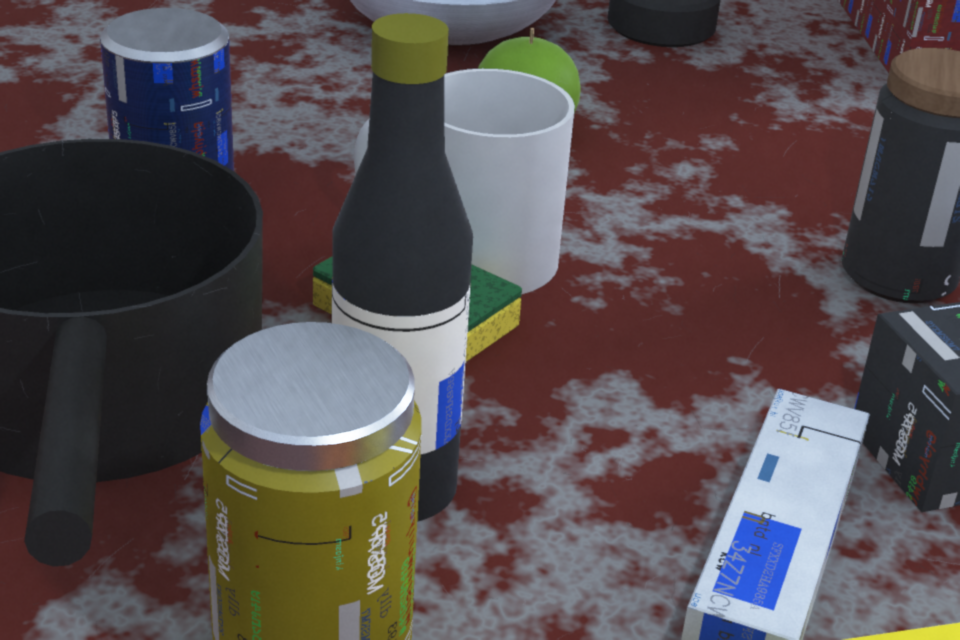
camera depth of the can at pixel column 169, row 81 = 845 millimetres
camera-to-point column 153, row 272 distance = 818 millimetres
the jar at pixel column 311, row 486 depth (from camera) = 506 millimetres
